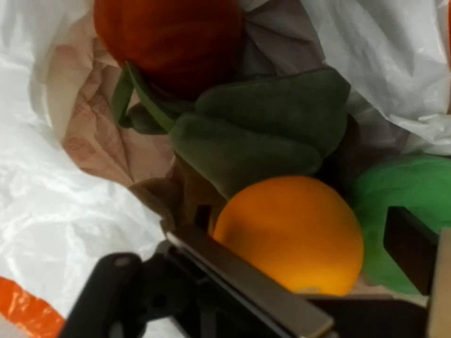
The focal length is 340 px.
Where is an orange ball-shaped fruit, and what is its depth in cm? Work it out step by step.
Location: (290, 234)
Edges: (240, 191), (359, 273)
Apparent span = sqrt((359 - 240)^2 + (273 - 191)^2) = 145 px
Actual span: about 6.1 cm
Depth = focal length * actual span / apparent span = 340 * 6.1 / 145 = 14.3 cm
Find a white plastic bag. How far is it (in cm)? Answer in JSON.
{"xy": [50, 207], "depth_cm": 14.8}
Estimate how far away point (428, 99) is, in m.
0.15
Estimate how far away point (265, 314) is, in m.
0.08
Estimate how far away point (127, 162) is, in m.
0.32
